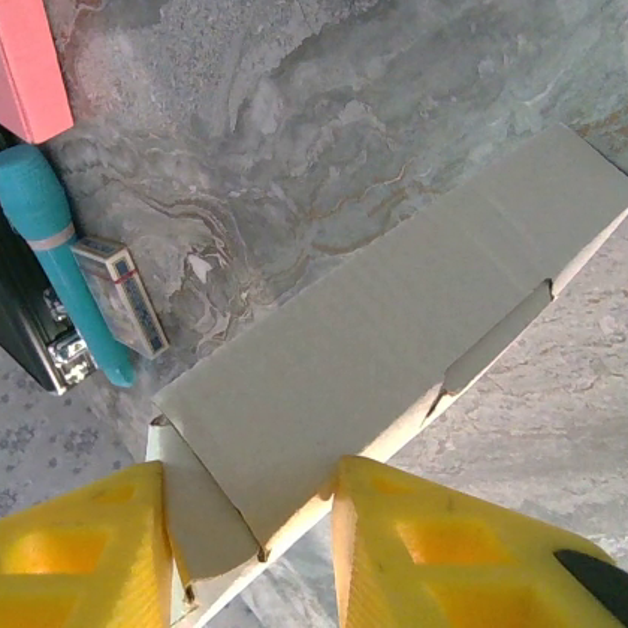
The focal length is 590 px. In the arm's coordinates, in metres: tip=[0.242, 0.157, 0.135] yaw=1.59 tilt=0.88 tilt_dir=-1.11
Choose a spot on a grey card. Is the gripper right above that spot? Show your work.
Grey card: pixel (396, 314)
Where the gripper would land: (255, 490)
Offset right in the image ~ -0.005 m (as if seen from straight overhead; perspective puts the point's pixel right of the landing spot)
Offset up in the image ~ 0.007 m
Image right, in the arm's axes = (cos(yaw), sin(yaw)) = (cos(1.59), sin(1.59)) = (-0.019, 1.000)
Image up, in the arm's axes = (-sin(yaw), cos(yaw)) = (-1.000, -0.019)
Move = offset right * image right + offset up * image up = -0.005 * (-0.019, 1.000) + 0.007 * (-1.000, -0.019) = (-0.007, -0.005) m
Goal = tip + move = (0.242, 0.157) + (-0.007, -0.005) = (0.235, 0.152) m
Distance to move = sqrt((-0.007)**2 + (-0.005)**2) = 0.009 m
Lined up (within 0.02 m)? 0.009 < 0.02, so yes
